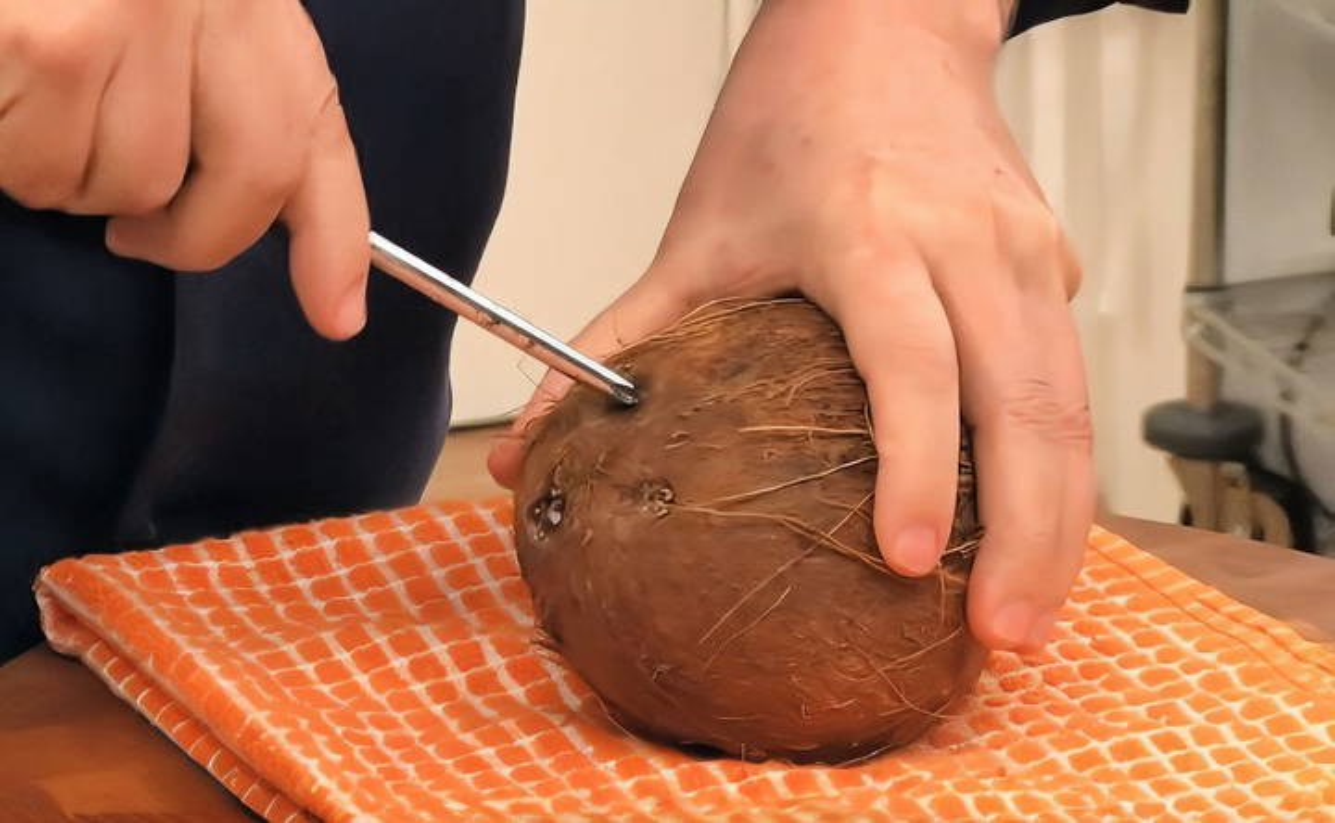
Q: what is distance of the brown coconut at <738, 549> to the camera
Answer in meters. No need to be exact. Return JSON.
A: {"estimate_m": 0.73}
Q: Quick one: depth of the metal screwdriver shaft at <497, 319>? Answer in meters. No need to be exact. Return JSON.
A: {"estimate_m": 0.74}
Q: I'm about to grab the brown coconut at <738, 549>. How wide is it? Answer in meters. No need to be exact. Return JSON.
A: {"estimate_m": 0.11}
